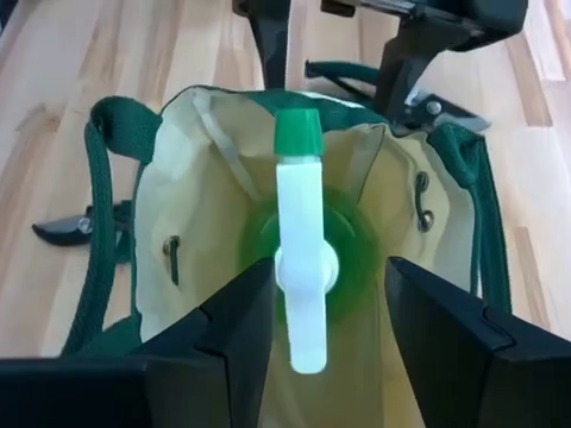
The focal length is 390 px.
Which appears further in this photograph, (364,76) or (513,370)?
(364,76)

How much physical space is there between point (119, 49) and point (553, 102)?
41.9 cm

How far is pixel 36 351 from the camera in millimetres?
274

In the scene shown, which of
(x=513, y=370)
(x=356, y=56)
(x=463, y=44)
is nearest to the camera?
(x=513, y=370)

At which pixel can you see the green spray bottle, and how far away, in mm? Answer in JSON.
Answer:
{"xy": [302, 268], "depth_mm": 130}

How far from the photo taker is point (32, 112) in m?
0.364

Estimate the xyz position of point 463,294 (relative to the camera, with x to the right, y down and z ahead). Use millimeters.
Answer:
(38, 17, 80)

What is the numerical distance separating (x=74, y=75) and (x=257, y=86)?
0.181 m

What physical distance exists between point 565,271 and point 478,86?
0.180 meters

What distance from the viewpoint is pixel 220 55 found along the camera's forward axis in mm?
383

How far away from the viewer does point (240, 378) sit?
0.067 metres

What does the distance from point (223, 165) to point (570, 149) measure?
0.307m

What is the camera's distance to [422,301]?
82mm

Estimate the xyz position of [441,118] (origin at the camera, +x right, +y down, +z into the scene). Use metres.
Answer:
(0.133, -0.081, 0.322)

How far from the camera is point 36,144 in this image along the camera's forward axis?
0.349 m

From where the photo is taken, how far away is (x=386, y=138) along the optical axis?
181 mm

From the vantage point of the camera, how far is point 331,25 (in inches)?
15.43

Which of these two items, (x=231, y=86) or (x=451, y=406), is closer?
(x=451, y=406)

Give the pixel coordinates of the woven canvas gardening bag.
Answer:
(208,189)
